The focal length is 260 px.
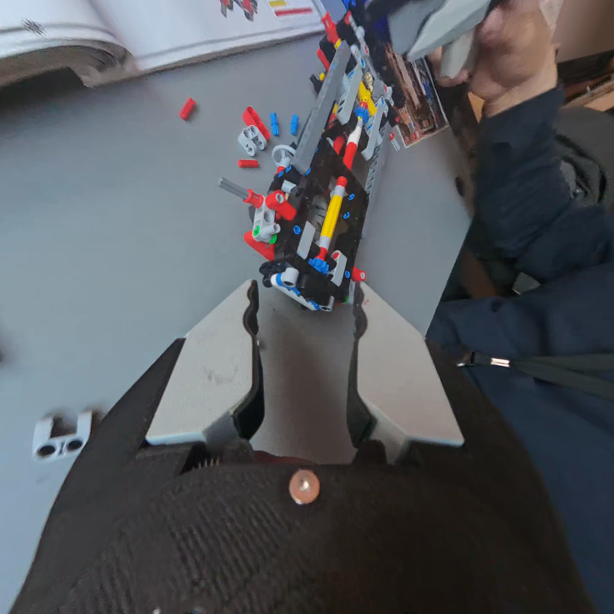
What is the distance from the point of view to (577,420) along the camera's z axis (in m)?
0.242

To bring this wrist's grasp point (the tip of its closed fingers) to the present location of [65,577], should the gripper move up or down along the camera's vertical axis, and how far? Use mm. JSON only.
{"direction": "down", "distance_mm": 59}

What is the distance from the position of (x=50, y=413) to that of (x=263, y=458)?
0.106 metres

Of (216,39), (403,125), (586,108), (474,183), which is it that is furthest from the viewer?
(586,108)

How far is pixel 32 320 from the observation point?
108 millimetres

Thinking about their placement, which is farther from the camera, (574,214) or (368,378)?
(574,214)

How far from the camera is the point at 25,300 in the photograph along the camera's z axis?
107 mm

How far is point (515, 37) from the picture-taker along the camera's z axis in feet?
0.767

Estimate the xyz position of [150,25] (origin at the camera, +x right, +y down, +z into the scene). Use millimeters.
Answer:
(-92, -165, 151)

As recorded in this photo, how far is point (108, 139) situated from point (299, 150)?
0.100 meters

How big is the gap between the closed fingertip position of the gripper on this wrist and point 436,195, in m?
0.340

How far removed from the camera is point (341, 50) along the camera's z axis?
0.576 ft

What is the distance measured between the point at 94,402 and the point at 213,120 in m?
0.181

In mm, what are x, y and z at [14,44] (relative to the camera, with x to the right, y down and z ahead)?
(-109, -97, 96)

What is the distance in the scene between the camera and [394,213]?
304 millimetres

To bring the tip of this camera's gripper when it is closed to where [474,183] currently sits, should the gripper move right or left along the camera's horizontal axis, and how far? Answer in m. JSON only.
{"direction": "right", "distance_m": 0.329}

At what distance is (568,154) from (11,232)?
1.279 meters

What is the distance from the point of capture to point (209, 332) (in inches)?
3.73

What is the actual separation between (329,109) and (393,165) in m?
0.181

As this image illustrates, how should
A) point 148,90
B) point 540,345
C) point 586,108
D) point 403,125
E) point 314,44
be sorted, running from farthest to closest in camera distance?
1. point 586,108
2. point 403,125
3. point 540,345
4. point 314,44
5. point 148,90

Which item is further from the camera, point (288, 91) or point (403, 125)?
point (403, 125)

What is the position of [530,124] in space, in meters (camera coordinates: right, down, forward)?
(0.254, -0.208, 0.294)

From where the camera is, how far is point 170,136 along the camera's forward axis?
15.4 centimetres

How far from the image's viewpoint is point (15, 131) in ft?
0.368

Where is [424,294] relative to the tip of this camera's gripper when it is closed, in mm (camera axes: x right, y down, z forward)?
(145, -1, 167)

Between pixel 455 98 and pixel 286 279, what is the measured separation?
0.591 meters

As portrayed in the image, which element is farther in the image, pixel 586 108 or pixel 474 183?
pixel 586 108
